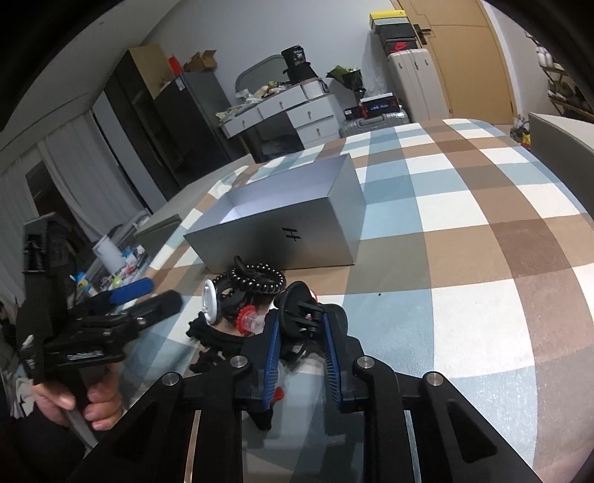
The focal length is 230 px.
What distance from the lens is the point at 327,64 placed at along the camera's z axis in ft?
4.778

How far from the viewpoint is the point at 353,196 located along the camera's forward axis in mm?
204

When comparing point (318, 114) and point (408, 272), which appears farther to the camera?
point (318, 114)

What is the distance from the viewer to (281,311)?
11.0 centimetres

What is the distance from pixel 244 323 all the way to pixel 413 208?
18.9 centimetres

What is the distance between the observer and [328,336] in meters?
0.094

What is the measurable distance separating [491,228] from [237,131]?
80.04 inches

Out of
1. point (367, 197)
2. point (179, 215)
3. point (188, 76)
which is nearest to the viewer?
point (367, 197)

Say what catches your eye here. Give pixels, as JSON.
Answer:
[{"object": "red-and-clear ring", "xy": [246, 319]}]

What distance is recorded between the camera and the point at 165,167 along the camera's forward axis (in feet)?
7.299

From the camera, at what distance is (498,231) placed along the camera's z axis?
0.451ft

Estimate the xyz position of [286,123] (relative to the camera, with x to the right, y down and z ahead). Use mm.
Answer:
(-163, -1288, 1931)

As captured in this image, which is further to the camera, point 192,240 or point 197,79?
point 197,79

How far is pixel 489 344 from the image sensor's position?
8.9 cm

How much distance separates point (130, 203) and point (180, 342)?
3.522 m

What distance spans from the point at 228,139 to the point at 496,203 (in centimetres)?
217.6

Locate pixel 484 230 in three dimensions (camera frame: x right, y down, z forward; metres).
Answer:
(0.152, -0.023, 0.146)

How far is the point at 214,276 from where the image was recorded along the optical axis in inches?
10.68
